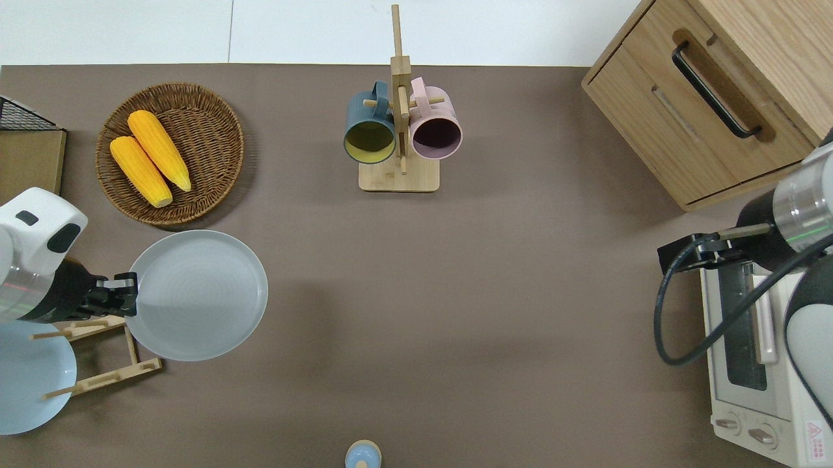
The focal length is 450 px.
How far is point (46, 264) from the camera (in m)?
0.422
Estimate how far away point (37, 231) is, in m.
0.418
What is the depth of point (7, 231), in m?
0.401
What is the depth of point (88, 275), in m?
0.491
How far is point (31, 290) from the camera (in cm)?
41.4
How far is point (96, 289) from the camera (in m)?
0.498
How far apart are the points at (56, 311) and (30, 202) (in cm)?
11.1
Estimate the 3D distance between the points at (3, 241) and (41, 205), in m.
0.054
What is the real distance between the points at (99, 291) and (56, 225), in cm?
10.8
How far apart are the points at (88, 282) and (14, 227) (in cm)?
9.4
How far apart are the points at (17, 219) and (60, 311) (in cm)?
10.2
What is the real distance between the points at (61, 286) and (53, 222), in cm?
7.1
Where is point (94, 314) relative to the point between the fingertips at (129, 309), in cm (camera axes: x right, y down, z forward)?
-1.0, -0.2, -5.3
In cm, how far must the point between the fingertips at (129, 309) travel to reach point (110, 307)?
7.0
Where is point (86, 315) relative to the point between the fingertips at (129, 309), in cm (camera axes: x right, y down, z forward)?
-0.7, -0.4, -7.1
